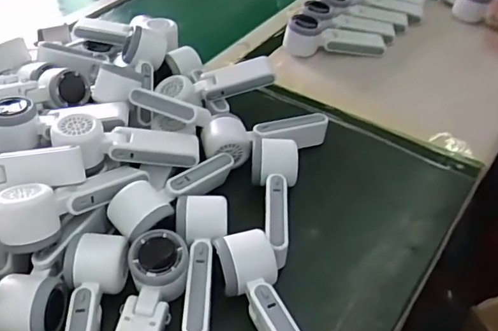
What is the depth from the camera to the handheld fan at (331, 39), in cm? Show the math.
Edges: (285, 27), (382, 54)
Physical size across the view ~ 16.8 cm
Size in the image = sqrt((382 - 285)**2 + (54 - 27)**2) = 101 px
Focal length ~ 500 px
Depth = focal length * physical size / size in the image = 500 * 16.8 / 101 = 83.2 cm
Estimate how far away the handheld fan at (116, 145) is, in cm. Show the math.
Edges: (50, 133), (197, 163)
Physical size across the view ~ 17.5 cm
Size in the image = sqrt((197 - 50)**2 + (163 - 133)**2) = 150 px
Depth = focal length * physical size / size in the image = 500 * 17.5 / 150 = 58.3 cm
